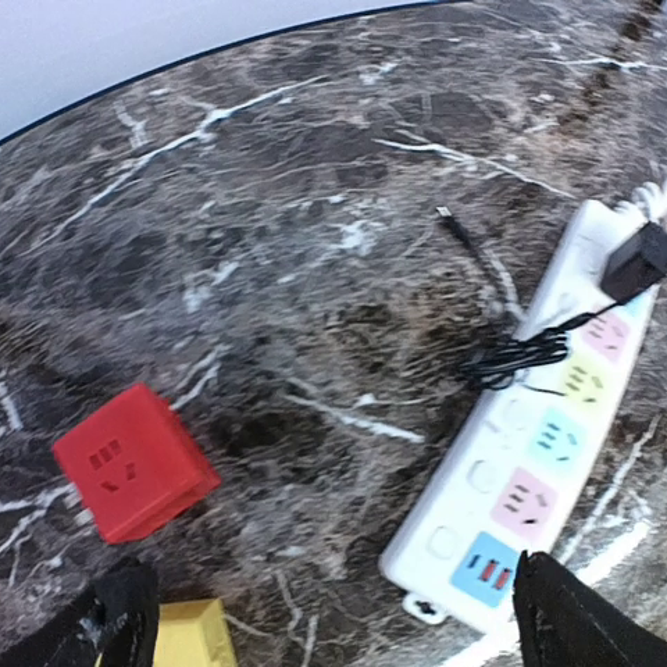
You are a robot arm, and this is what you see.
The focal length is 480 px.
Operator: In a 180-degree rotated copy of this photo, is the gripper to the left of the black adapter?
[a] no
[b] yes
Robot: [a] no
Operator: Sweeping your eyes across this photo in one direction, from which side, right or left, should you start so that the black adapter is seen before the yellow cube @ (193, 632)?
[a] right
[b] left
Robot: [a] right
Operator: Would cropping away the right half of the photo leave the red plug in it?
[a] no
[b] yes
Robot: [b] yes
